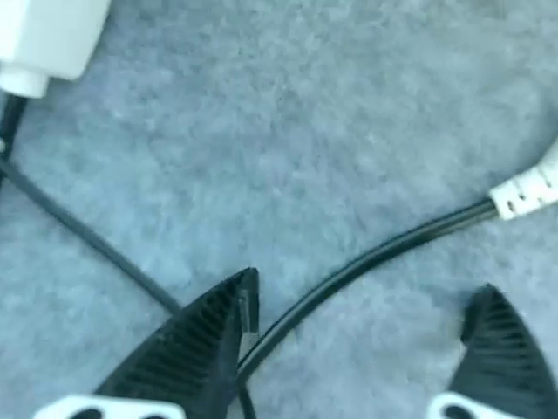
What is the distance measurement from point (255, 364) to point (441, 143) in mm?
86

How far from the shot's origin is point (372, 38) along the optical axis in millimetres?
117

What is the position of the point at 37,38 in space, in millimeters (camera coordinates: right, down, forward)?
(-65, -44, 101)

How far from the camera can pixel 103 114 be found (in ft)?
0.401

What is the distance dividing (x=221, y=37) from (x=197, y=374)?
0.094 metres

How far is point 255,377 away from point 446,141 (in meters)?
0.092

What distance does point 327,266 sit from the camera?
0.120m

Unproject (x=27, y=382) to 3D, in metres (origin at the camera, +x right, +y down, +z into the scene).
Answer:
(-0.085, 0.056, 0.128)

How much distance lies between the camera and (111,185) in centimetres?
12.3

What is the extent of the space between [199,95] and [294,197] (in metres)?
0.043

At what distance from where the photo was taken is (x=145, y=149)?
122mm

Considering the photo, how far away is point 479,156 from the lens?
0.116m

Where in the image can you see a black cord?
(349, 271)

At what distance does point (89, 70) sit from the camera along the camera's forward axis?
0.400 ft

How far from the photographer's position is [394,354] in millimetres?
120
